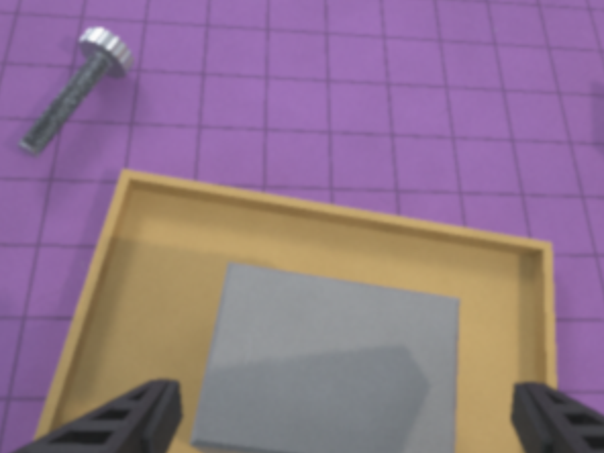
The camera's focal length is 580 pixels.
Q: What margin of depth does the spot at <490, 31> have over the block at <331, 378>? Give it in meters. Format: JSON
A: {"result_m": 0.157}
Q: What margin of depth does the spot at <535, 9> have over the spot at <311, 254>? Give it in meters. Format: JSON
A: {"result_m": 0.075}
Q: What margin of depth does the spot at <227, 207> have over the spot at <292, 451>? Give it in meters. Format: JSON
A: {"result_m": 0.107}
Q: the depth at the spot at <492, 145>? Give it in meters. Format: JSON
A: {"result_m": 0.283}
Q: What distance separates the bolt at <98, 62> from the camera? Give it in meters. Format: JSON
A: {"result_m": 0.267}
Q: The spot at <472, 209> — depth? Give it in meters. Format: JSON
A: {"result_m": 0.267}
